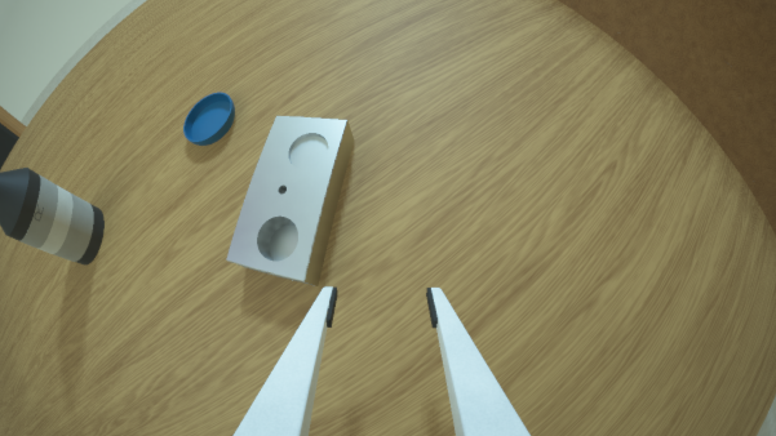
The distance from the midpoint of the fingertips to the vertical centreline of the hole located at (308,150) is 0.099 m.
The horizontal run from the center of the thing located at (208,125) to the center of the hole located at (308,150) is 0.119 m.
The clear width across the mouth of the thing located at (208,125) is 0.049 m.
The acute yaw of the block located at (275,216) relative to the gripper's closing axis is 80°.
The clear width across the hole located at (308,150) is 0.026 m.
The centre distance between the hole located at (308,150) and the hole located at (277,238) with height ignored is 0.057 m.
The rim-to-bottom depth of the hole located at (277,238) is 0.017 m.
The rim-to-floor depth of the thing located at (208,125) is 0.009 m.
